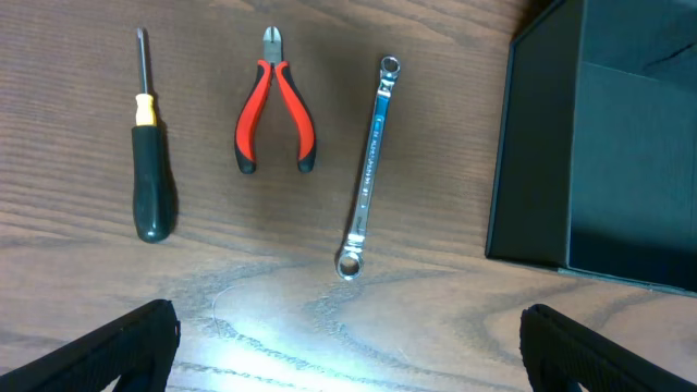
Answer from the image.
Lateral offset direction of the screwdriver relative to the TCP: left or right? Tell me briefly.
Confirmed: left.
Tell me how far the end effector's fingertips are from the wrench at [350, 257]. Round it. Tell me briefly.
15 centimetres from the fingertips.
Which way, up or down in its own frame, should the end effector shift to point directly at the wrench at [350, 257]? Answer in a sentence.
Shift down.
